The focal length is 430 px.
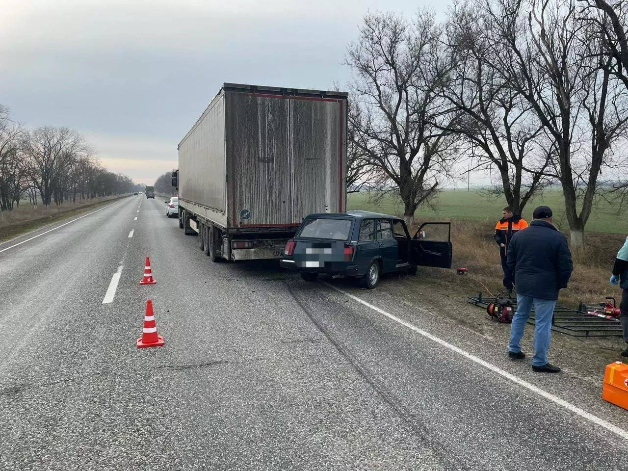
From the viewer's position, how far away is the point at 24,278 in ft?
31.6

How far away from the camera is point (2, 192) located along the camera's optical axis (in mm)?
44000

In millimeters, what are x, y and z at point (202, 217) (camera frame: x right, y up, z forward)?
(-3402, 563, 13219)

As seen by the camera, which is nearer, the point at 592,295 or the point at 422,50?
the point at 592,295

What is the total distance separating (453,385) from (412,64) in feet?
70.1

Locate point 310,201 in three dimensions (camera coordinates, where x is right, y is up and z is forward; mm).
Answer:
(-72, 764, 9812)

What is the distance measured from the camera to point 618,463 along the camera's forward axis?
9.79 feet

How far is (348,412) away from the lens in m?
3.67

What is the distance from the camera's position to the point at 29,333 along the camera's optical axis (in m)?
5.79

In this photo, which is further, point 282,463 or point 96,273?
point 96,273

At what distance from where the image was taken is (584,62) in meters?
14.1

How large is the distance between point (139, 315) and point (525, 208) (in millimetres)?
47829

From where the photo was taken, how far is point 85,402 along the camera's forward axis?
3.85m

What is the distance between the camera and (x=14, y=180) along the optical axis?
156 ft

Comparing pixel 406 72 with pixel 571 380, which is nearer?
pixel 571 380

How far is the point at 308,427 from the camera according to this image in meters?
3.42

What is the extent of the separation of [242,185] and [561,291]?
24.0ft

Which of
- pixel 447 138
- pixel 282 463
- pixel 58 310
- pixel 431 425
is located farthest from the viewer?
pixel 447 138

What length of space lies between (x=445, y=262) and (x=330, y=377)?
18.2 ft

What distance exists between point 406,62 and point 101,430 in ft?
76.2

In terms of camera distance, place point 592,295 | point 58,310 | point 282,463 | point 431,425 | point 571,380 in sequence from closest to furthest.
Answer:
point 282,463 < point 431,425 < point 571,380 < point 58,310 < point 592,295

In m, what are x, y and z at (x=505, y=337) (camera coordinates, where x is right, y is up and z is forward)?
(2.58, -1.38, 5.81)

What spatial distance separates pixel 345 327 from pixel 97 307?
4.11 meters
